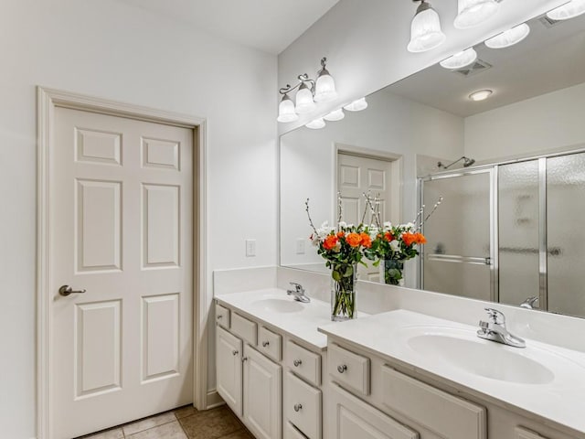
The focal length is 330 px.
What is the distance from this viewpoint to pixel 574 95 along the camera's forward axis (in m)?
1.10

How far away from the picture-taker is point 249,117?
245cm

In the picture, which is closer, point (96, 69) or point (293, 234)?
point (96, 69)

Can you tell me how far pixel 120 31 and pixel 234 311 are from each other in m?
1.82

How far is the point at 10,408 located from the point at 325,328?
1691 millimetres

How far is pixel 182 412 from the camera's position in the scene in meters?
2.17

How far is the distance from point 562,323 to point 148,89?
7.74ft

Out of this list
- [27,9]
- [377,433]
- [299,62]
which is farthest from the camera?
[299,62]

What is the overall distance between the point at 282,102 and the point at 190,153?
0.73 m

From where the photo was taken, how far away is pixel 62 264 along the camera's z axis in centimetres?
188

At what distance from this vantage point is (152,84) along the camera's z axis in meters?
2.08

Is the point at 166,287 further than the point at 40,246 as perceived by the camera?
Yes

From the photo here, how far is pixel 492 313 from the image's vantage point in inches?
45.4

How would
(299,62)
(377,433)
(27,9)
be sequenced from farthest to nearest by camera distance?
(299,62)
(27,9)
(377,433)

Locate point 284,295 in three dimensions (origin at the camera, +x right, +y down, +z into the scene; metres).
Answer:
(-0.05, 0.52, 2.24)

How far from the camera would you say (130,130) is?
207 centimetres

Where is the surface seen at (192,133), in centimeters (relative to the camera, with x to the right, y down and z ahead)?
(-70, -60, 229)

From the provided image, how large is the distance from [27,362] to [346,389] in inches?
65.5

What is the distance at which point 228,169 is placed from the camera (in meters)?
2.34

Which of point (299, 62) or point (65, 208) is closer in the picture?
point (65, 208)

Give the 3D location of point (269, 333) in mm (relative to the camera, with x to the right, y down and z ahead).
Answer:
(-115, 560, 1613)

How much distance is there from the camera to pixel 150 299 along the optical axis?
2.12 metres

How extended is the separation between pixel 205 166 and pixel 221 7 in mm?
984
